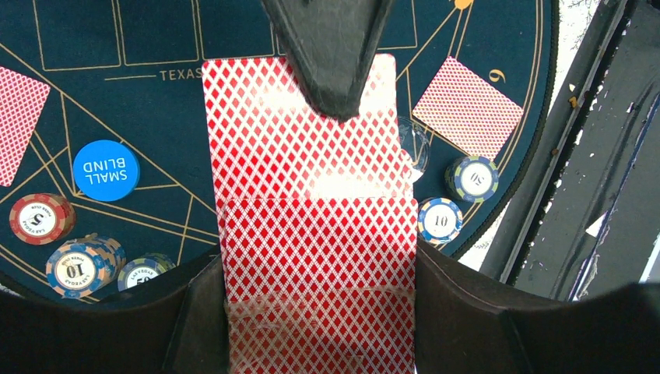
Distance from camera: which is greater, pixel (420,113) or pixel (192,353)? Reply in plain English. Pixel (420,113), by depth.
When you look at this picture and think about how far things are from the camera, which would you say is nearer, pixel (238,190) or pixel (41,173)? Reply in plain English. That would be pixel (238,190).
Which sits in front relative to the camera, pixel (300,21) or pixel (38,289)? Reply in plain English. It's pixel (300,21).
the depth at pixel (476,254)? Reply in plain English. The depth is 315 mm.
